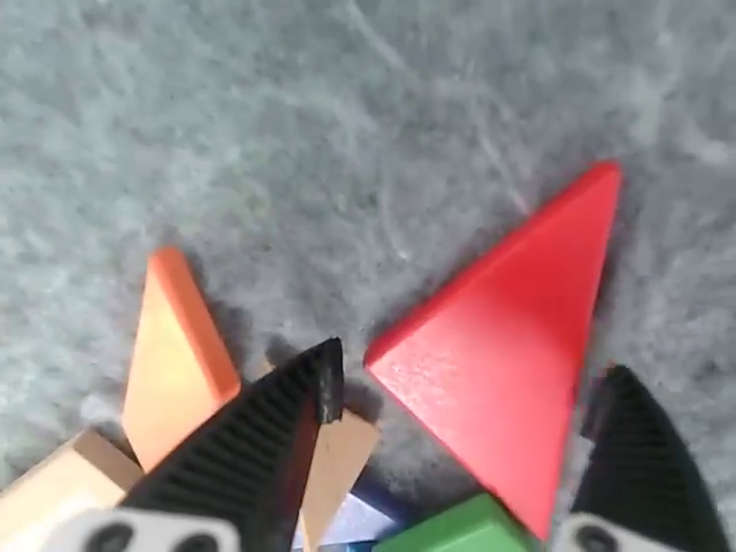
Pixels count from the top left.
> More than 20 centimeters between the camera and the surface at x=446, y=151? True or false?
false
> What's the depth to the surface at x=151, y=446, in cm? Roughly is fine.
13 centimeters
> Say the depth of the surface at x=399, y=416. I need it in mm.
134 millimeters
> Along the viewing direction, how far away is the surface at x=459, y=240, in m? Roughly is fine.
0.11 meters
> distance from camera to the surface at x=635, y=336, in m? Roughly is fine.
0.12 meters
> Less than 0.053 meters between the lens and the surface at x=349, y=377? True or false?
false
